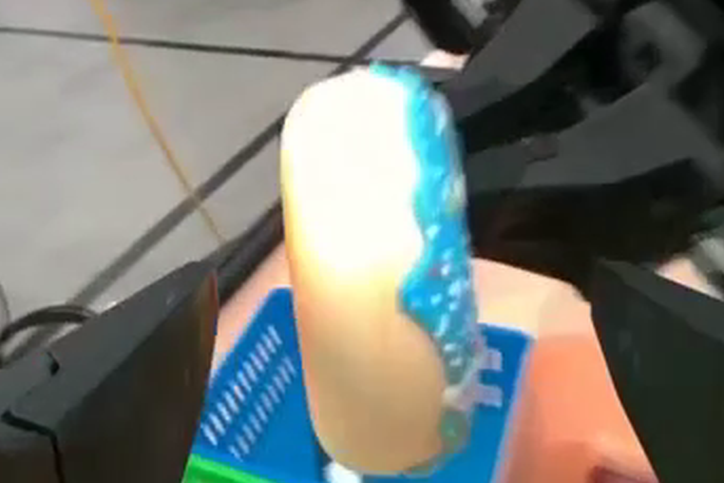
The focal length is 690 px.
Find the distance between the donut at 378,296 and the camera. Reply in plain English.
It's about 10.2 centimetres away.
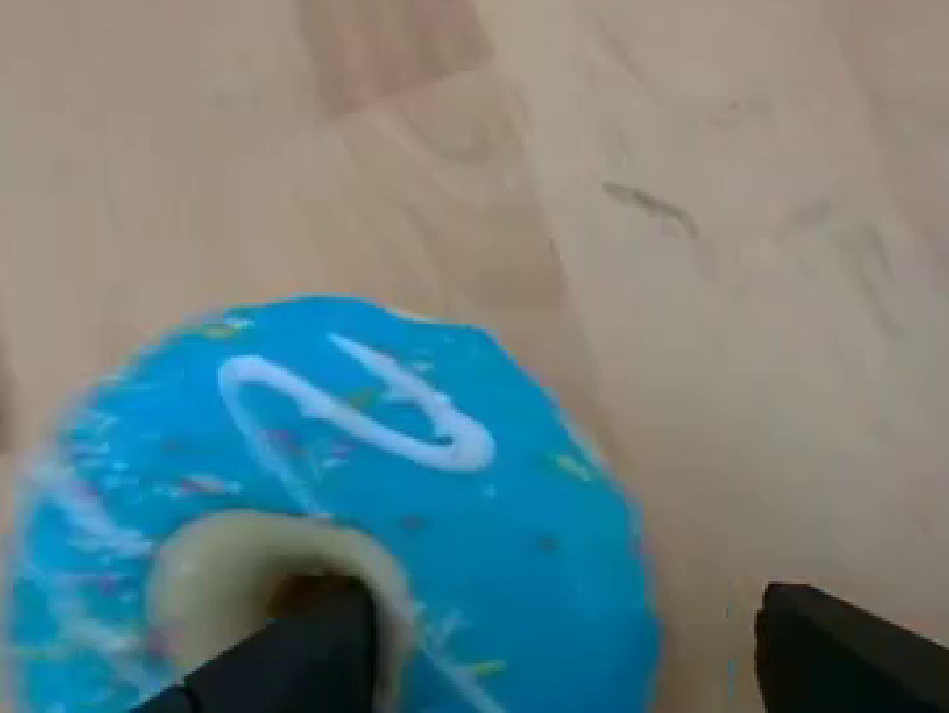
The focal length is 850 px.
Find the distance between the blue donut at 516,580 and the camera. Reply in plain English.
It's about 9.3 centimetres away.
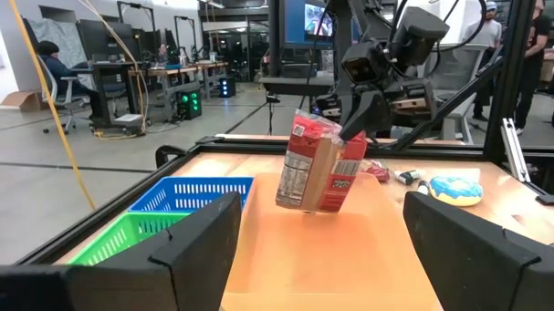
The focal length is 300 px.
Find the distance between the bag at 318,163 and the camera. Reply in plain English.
It's about 37.1 centimetres away.
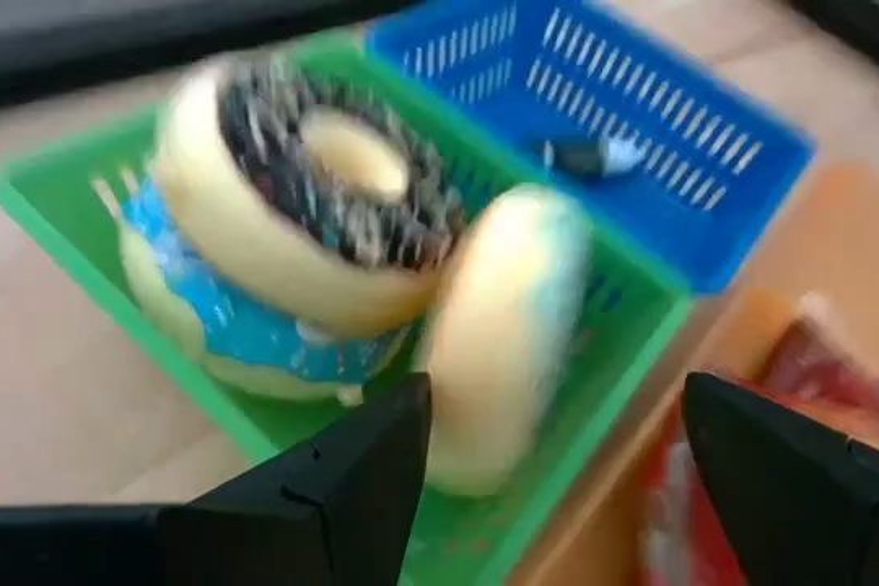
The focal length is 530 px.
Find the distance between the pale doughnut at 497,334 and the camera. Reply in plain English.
It's about 10.6 centimetres away.
